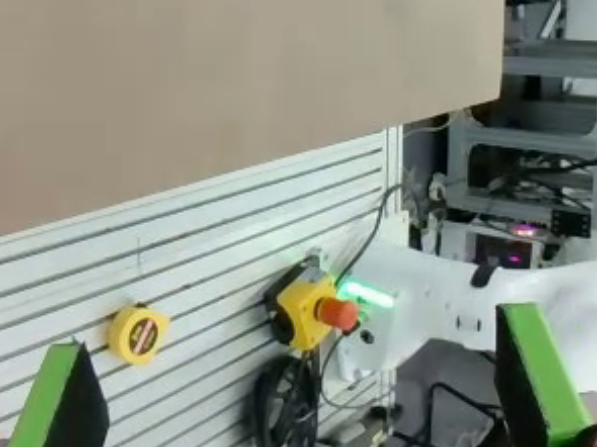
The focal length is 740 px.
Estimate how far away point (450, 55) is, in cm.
93.4
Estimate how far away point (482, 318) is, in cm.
91.7
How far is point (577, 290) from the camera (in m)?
0.83
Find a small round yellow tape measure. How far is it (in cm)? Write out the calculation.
Location: (136, 328)
Edges: (124, 359), (146, 308)
Apparent span = sqrt((146 - 124)**2 + (359 - 308)**2) = 56 px
True span ~ 5.6 cm
Depth = focal length * true span / apparent span = 740 * 5.6 / 56 = 74.0 cm
